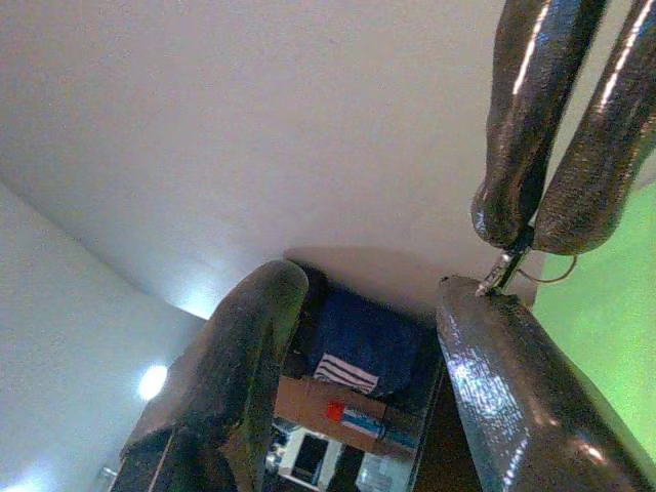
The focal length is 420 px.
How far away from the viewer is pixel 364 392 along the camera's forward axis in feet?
4.11

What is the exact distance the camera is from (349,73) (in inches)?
22.37

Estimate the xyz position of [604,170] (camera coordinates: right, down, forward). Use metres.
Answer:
(0.046, -0.014, 0.069)

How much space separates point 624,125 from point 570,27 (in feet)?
0.06

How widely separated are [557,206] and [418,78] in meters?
0.51

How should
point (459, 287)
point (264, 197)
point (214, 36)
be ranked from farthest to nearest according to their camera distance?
point (264, 197) → point (214, 36) → point (459, 287)

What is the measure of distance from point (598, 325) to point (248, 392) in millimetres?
582

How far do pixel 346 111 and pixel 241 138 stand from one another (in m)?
0.25

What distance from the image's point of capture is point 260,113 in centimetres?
70.8

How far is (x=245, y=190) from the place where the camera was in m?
0.94

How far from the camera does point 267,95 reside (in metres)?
0.66

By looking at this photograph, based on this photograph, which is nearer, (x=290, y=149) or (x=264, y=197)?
(x=290, y=149)

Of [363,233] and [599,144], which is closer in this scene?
[599,144]

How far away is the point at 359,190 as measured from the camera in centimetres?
80.6

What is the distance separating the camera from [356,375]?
1.20 meters

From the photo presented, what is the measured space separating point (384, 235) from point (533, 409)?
856mm

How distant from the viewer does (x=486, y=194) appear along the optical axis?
0.261 ft

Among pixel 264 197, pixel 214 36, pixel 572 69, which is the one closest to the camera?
pixel 572 69

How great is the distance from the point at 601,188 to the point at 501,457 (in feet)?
0.15

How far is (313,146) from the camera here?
74.1cm

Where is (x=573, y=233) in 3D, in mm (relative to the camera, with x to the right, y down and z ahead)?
(44, -3, 74)

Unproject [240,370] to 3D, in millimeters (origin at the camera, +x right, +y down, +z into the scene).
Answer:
(-14, 18, 64)

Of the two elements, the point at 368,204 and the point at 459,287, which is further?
the point at 368,204
